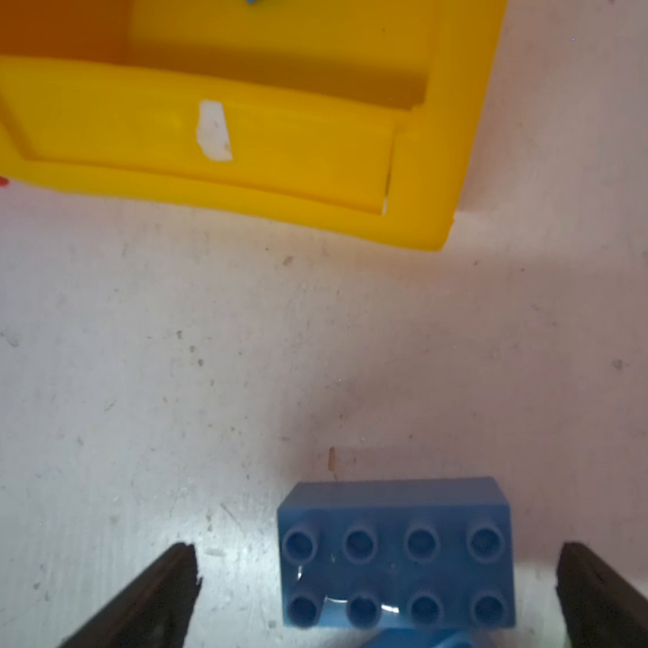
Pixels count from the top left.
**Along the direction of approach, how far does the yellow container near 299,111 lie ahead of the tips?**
28 millimetres.

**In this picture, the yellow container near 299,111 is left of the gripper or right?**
Left.

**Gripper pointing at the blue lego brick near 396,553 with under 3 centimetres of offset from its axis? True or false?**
True.

